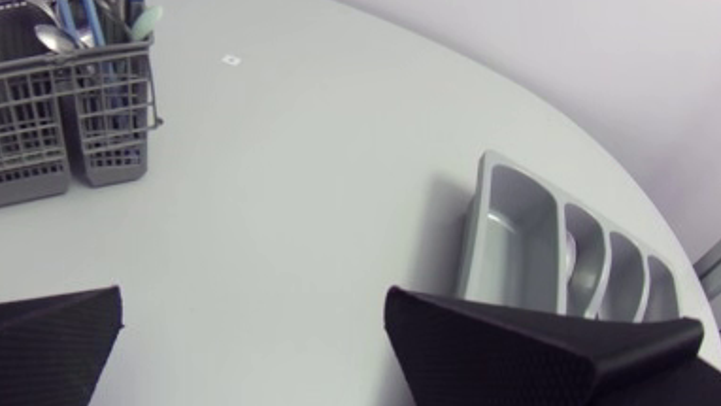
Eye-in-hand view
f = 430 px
Is the spot at pixel (x=206, y=363) located more distant from the camera compared to the spot at pixel (x=465, y=44)? Reply YES or NO.
NO

Calculate the distance from the spot at pixel (x=206, y=363) to the spot at pixel (x=142, y=242).
Approximately 0.100 metres

How far from the camera would you say the spot at pixel (x=142, y=242) is?
Approximately 0.273 metres

How far away does the spot at pixel (x=67, y=53) sit from the point where this was shot?
Approximately 0.198 metres

At what distance from the camera does the spot at pixel (x=525, y=27) appear?
Approximately 0.606 metres

